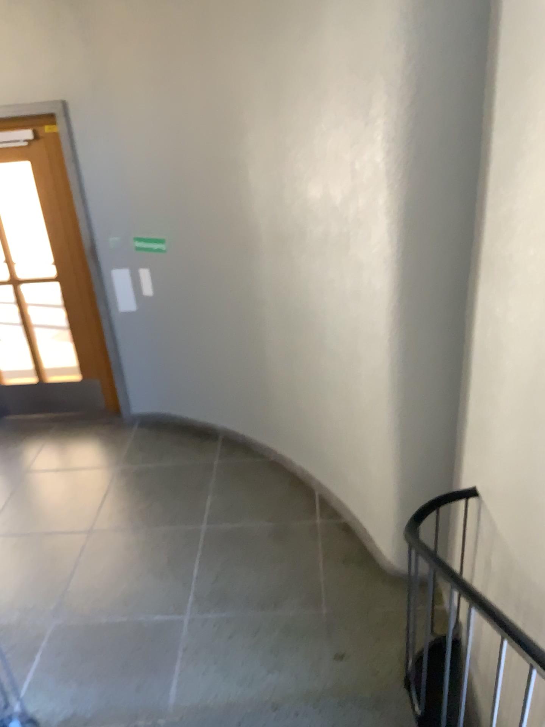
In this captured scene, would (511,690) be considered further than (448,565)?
No

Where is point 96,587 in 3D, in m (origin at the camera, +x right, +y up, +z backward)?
(-0.99, -1.31, -3.43)

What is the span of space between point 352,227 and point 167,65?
1689 millimetres

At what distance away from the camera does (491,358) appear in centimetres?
230

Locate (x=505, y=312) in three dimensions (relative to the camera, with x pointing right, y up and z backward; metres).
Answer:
(0.83, 0.15, -2.15)

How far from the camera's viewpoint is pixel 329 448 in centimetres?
383

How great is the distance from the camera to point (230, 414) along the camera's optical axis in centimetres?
465

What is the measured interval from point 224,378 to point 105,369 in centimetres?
110

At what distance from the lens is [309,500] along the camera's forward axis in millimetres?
3967

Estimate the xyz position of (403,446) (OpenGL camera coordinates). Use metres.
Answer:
(0.65, -0.45, -3.01)

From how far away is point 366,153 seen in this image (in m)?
2.65

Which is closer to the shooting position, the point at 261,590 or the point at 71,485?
the point at 261,590

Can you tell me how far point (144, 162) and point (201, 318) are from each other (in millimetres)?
1132

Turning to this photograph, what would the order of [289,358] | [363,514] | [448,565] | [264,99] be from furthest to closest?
[289,358] → [363,514] → [264,99] → [448,565]

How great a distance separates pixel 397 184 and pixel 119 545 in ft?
8.72

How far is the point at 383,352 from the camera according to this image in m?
2.95

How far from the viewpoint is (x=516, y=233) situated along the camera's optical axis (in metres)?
2.01

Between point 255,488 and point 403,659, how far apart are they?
1845mm

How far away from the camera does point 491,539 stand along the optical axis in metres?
2.39

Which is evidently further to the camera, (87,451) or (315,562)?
(87,451)

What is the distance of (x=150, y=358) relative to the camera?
4.85 meters

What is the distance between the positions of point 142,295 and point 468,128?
2.90 m

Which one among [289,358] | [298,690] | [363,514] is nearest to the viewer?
[298,690]
